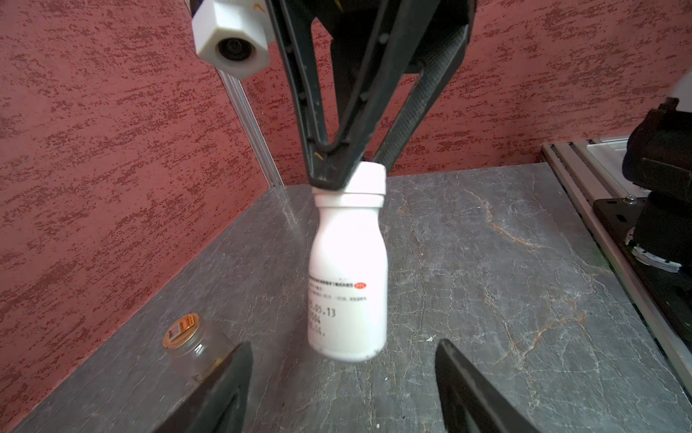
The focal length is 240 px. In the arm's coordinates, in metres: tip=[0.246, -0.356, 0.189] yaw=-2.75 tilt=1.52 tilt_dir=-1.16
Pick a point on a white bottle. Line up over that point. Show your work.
White bottle: pixel (348, 280)
Spot straight below the gripper: (341, 356)
Gap right in the picture ≈ 0.009 m
Gap up in the picture ≈ 0.011 m
Picture right, in the arm's axes = (cos(yaw), sin(yaw)) = (cos(-2.75), sin(-2.75)) = (-0.924, -0.382)
Picture up, in the arm's axes = (-sin(yaw), cos(yaw)) = (0.382, -0.924)
Move = gap right × picture right + gap up × picture up = 0.009 × (-0.924, -0.382) + 0.011 × (0.382, -0.924) = (-0.004, -0.014) m
New position = tip + move = (0.246, -0.356) + (-0.004, -0.014) = (0.242, -0.370) m
Distance to move = √((-0.004)² + (-0.014)²) = 0.015 m
Lined up already (within 0.02 m)? 0.015 < 0.02, so yes
